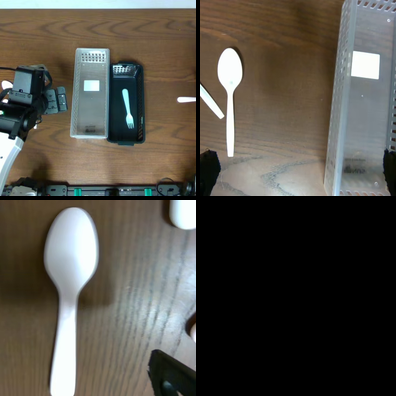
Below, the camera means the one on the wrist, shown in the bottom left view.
Question: Question for the scene: gripper goes 4 inches ahead in its facing direction — is the lone white plastic spoon at [69, 281] still beyond it? Answer yes or no.
Answer: no

Question: how to center the jaws on the lone white plastic spoon at [69, 281]? left or right, up or down, how much
Answer: left by 0.1 inches, up by 1.1 inches

